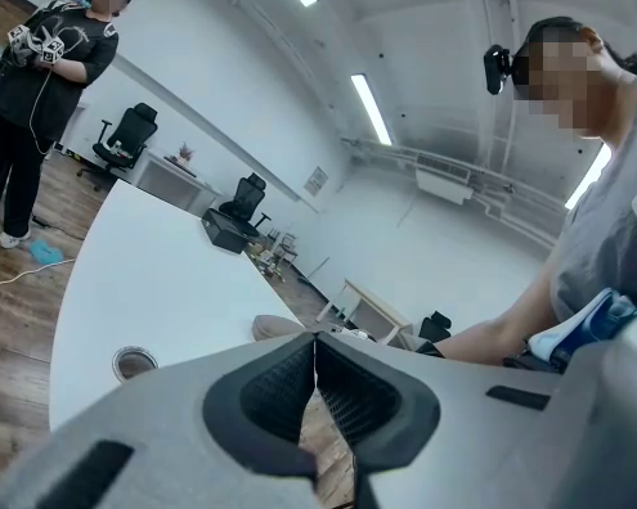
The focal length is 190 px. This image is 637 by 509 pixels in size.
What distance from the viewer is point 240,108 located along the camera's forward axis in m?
2.411

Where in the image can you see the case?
(278, 327)

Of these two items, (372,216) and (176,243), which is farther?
(372,216)

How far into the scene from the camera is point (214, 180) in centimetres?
285.0

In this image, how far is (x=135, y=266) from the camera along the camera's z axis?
31.8cm

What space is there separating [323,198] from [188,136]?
3.014 meters

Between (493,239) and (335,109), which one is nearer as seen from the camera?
(493,239)

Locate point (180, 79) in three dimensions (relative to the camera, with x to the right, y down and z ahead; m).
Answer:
(-1.874, -2.352, 1.677)

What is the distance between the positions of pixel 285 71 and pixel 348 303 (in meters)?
4.279

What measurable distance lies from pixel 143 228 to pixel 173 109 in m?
2.869

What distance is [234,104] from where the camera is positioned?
2.336 meters

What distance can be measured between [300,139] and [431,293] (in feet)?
11.741

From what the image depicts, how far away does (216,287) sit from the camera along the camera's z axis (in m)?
0.490

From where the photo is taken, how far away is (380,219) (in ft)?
12.272

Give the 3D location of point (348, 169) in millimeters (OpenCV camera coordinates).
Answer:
(728, -2067, 4420)

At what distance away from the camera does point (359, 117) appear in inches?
122.41

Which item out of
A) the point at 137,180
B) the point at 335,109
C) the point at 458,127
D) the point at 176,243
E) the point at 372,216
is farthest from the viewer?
the point at 372,216

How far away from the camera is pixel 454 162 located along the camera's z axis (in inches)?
94.35
